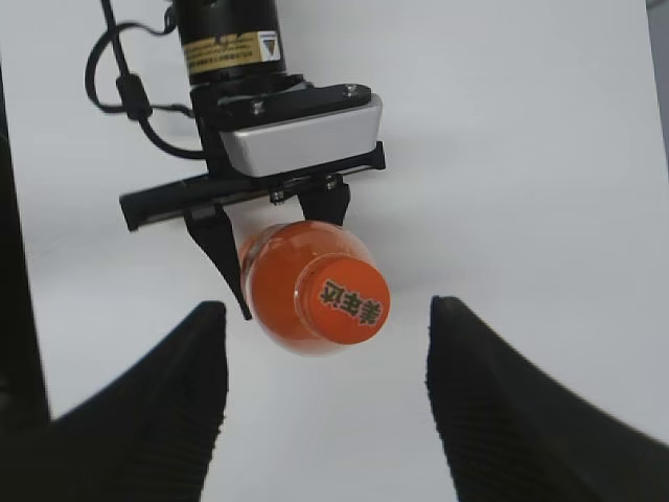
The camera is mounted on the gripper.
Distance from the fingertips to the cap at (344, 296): 5.3 cm.
